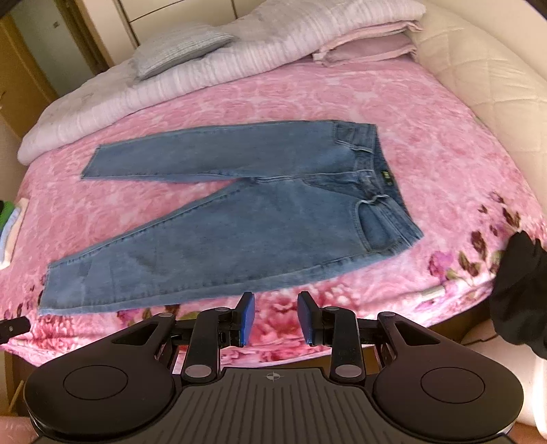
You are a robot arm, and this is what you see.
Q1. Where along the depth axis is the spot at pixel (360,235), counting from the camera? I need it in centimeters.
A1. Depth: 43.5 cm.

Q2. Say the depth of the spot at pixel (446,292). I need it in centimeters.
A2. The camera is 38.5 cm from the spot at pixel (446,292).

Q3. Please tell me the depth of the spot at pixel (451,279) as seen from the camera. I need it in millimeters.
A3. 388 mm from the camera.

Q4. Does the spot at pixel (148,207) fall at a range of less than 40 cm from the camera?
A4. Nope.

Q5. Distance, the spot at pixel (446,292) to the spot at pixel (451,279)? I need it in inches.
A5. That's roughly 1.1 in.

